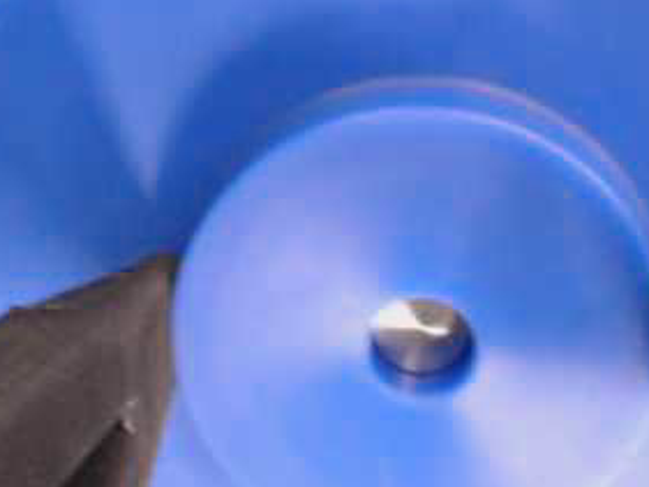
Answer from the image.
Q: Find the distance between point 42,121 and the camera. Measure in inches. No need to be exact. Just the number.
A: 7
Q: Depth to point 165,264, please. Measure in inches. No need to be exact. Just the number.
A: 7
Q: distance camera point 188,308
Measure in inches. No need to be exact. Just the number.
A: 6
Q: What distance separates point 68,358 from point 451,51 (inches)? No need to be exact. Just the number.
A: 2
Q: Who's closer to the camera, point 68,358 or point 451,51?
A: point 68,358
Q: Would you say point 123,109 lies more than 10 inches from where the camera is? Answer yes or no.
A: No
Q: How far away does point 239,395 sit from the point where this was shot (inches)? No need to be exact. Just the number.
A: 6
